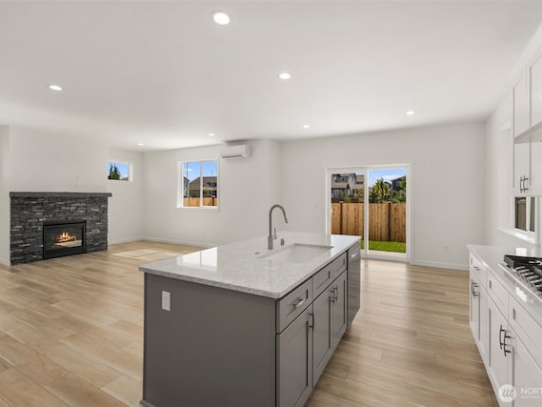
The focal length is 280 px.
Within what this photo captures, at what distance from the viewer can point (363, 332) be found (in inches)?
107

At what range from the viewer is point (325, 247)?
101 inches

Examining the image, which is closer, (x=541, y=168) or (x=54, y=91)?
(x=541, y=168)

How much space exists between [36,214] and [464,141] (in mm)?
8396

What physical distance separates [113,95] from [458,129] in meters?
5.63

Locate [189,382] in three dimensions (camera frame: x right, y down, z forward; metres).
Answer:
(-0.46, 1.01, 1.58)

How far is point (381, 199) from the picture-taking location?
5716 millimetres

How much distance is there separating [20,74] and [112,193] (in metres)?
4.99

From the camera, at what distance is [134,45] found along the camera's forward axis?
251 centimetres

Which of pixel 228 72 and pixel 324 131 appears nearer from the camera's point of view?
pixel 228 72

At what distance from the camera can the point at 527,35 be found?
2.21 meters

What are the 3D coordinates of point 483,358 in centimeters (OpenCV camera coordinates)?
(154, 113, 195)

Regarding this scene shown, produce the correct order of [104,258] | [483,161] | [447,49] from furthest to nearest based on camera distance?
[104,258] > [483,161] > [447,49]

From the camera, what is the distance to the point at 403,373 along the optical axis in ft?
6.84

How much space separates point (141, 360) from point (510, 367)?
2521 millimetres

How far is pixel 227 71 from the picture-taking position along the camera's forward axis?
2.96 meters

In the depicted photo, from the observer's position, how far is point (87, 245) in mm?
6633

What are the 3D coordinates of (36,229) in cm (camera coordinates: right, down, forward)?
(-473, 52, 579)

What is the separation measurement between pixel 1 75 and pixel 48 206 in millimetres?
3577

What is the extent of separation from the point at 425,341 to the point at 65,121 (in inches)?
250

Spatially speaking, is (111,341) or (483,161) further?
(483,161)

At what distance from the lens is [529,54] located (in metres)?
2.43

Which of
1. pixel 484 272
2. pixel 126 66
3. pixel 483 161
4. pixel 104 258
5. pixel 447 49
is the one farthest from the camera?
pixel 104 258
